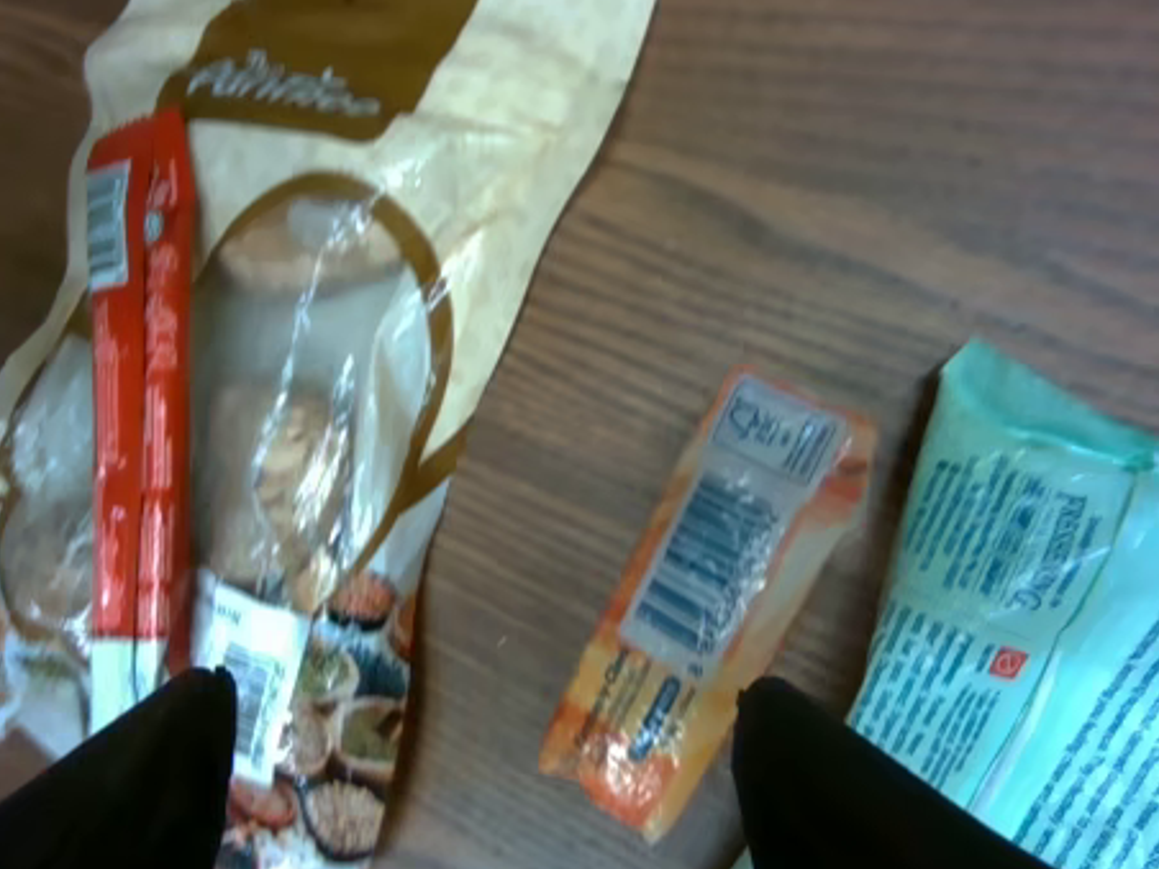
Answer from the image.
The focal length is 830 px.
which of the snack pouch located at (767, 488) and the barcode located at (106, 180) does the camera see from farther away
The barcode sits farther back.
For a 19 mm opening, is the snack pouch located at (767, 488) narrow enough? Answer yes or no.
No
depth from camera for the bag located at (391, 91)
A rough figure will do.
The bag located at (391, 91) sits about 20 cm away.
